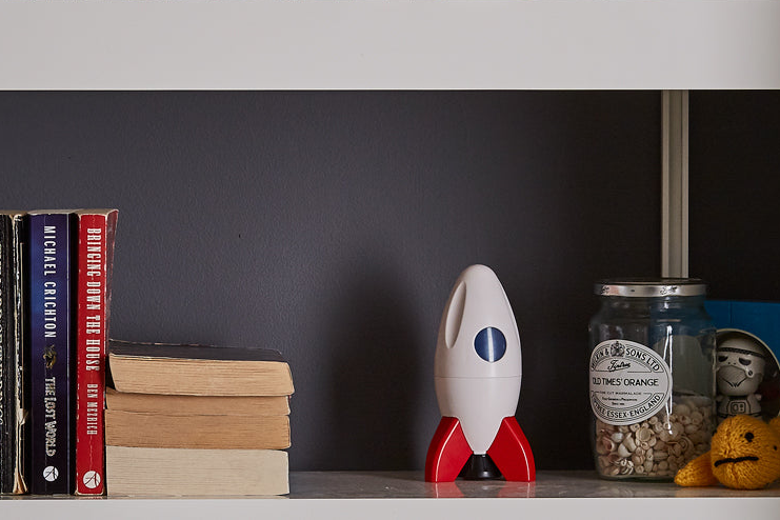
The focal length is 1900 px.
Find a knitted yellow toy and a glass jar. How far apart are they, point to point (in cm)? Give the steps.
Knitted yellow toy: pixel (750, 456), depth ≈ 135.0 cm
Glass jar: pixel (651, 378), depth ≈ 136.2 cm
Gap in the image plane ≈ 8.7 cm
Depth gap = 136.2 - 135.0 = 1.2 cm
Distance = √(gap in the image plane² + depth gap²) = √(8.7² + 1.2²) = 8.8 cm
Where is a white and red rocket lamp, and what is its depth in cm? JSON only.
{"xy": [477, 384], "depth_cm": 136.9}
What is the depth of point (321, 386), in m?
1.470
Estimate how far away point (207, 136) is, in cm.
146.8
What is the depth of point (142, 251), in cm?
146.5
